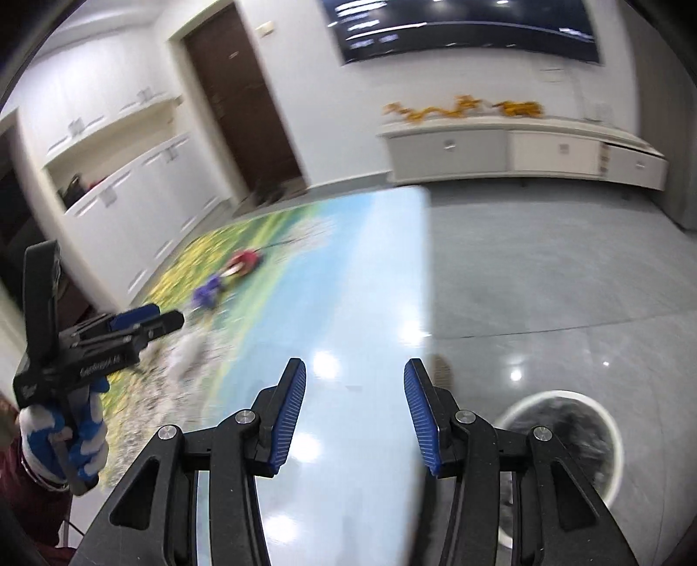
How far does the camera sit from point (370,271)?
Around 300 mm.
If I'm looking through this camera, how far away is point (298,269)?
Around 345 mm.
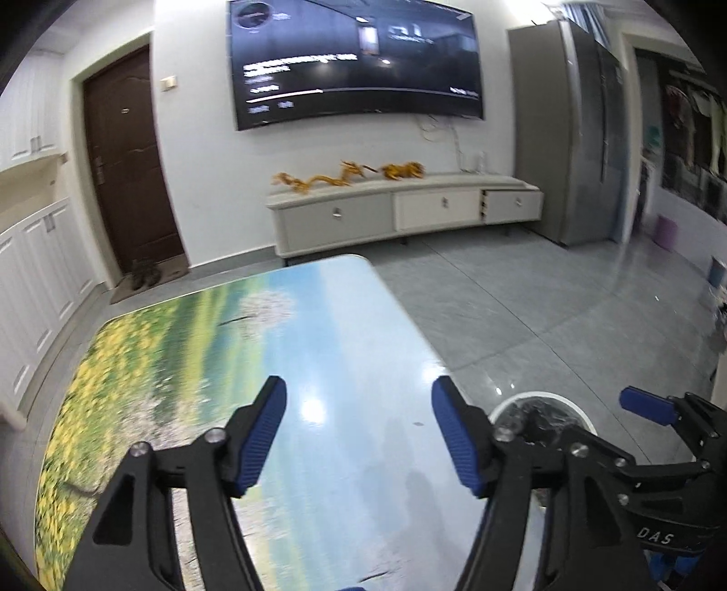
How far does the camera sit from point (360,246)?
Around 1730 mm.
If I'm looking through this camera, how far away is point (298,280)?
Around 455 mm.
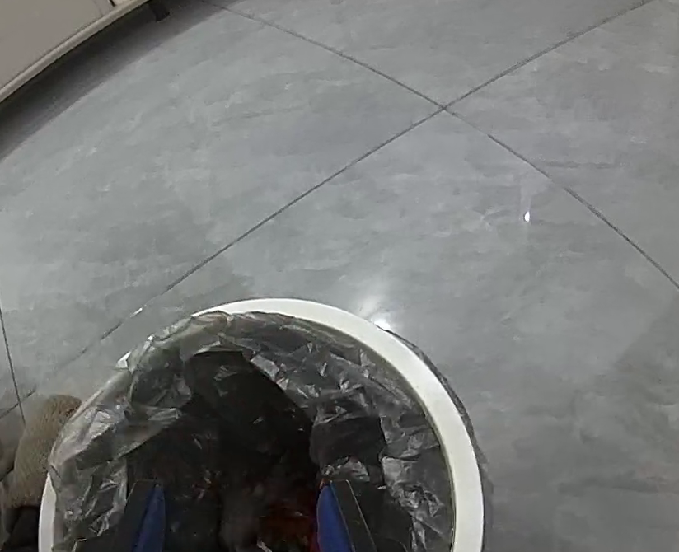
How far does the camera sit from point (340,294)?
Around 609 mm.
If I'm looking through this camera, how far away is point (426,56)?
Around 881 mm.
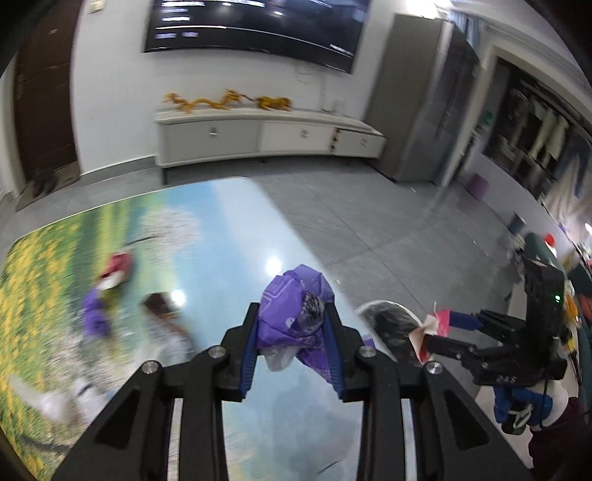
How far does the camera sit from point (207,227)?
Around 324 mm.
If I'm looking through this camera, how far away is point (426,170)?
Around 2066 mm.
